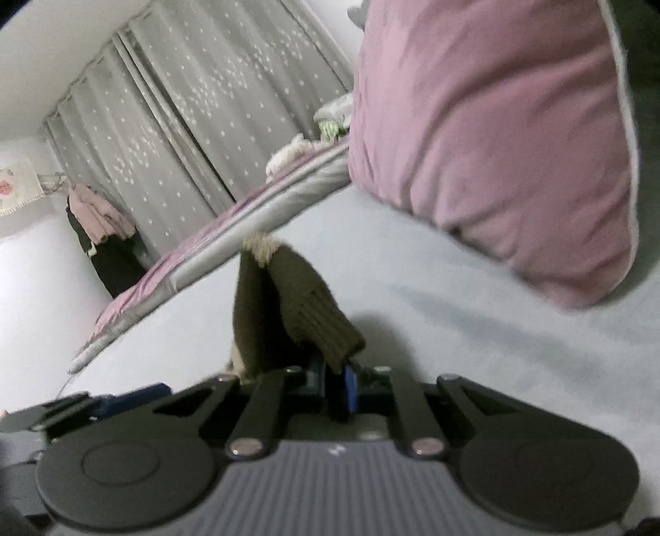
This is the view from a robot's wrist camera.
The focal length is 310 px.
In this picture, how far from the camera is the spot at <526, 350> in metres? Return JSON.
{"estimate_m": 0.128}
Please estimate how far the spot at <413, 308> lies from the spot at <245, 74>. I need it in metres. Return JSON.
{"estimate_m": 2.343}
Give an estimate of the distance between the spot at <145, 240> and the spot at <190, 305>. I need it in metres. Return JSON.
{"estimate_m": 2.133}
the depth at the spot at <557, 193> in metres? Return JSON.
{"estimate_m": 0.110}
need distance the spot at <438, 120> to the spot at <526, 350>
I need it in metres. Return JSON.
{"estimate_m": 0.137}
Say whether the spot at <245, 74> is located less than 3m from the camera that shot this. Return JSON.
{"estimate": true}
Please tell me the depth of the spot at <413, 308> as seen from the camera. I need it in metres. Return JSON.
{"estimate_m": 0.210}
